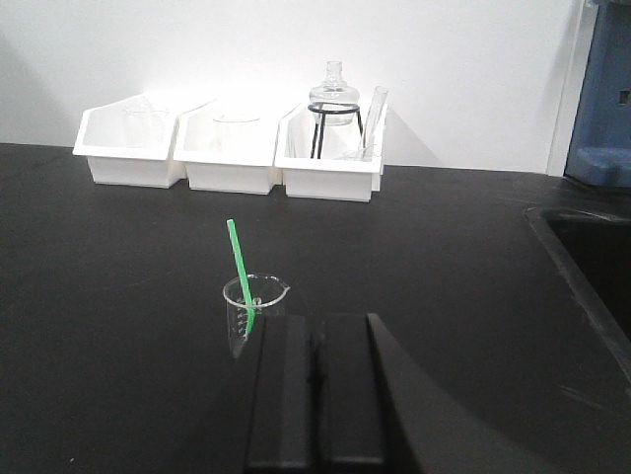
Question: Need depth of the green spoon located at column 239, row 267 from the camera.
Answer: About 395 millimeters

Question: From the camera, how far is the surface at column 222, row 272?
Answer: About 522 millimeters

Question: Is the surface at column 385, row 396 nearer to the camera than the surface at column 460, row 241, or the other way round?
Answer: The surface at column 385, row 396

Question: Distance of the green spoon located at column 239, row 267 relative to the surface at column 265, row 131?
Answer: About 421 millimeters

